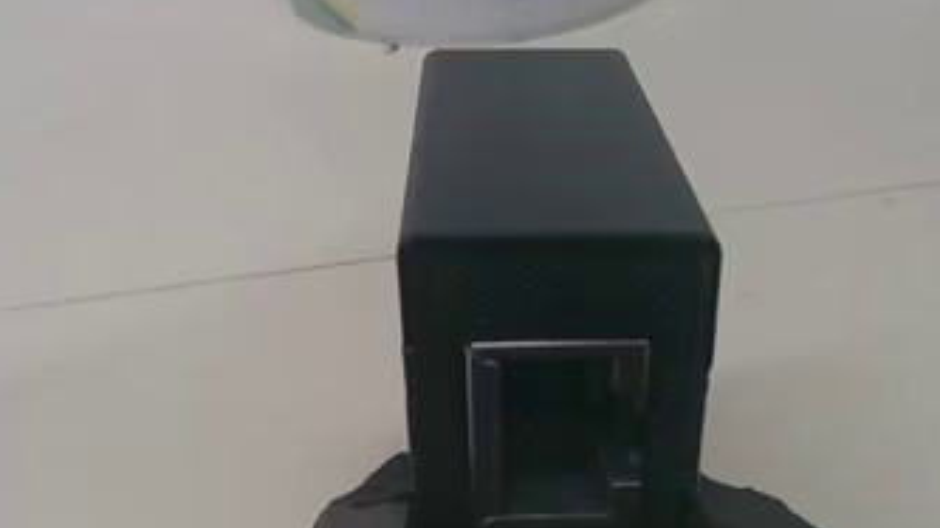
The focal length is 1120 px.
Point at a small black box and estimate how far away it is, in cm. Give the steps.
Pixel: (551, 292)
Endpoints: (413, 458), (698, 458)
Size in pixels = 698 - 413 = 285 px
Physical size: about 2.0 cm
Depth = focal length * physical size / size in pixels = 1120 * 2.0 / 285 = 7.9 cm
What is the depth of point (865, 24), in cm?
27.5
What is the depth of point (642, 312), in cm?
7.3
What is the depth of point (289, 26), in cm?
29.0
